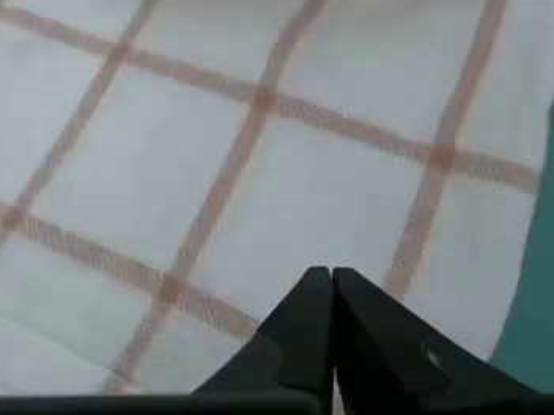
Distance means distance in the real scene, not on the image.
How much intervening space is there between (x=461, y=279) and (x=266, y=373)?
10.7cm

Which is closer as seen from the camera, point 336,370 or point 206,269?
point 336,370

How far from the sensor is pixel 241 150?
0.172 m

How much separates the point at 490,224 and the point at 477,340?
3.6cm

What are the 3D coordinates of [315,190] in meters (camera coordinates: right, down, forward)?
(0.013, -0.005, 0.166)

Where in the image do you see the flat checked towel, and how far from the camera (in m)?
(183, 121), 0.177 m

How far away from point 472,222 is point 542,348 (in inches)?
1.62

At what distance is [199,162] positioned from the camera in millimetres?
172

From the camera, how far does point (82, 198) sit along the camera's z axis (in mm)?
171

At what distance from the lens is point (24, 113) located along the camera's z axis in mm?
184

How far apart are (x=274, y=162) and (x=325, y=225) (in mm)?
27

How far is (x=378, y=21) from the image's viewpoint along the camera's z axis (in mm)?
184

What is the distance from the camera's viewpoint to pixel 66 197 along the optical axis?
172 mm

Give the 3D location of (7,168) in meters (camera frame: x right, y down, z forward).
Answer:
(-0.094, -0.013, 0.177)

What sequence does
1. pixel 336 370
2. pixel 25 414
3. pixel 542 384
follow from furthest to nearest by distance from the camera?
pixel 542 384 > pixel 336 370 > pixel 25 414

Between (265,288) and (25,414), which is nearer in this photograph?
(25,414)

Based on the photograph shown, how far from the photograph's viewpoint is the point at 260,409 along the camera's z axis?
1.39 inches

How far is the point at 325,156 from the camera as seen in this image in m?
0.169
